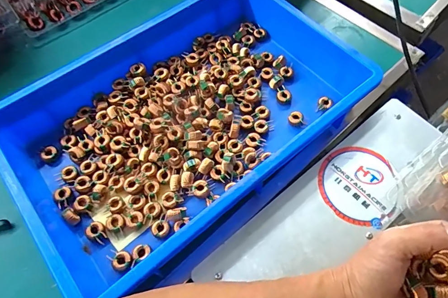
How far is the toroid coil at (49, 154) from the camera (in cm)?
45.9
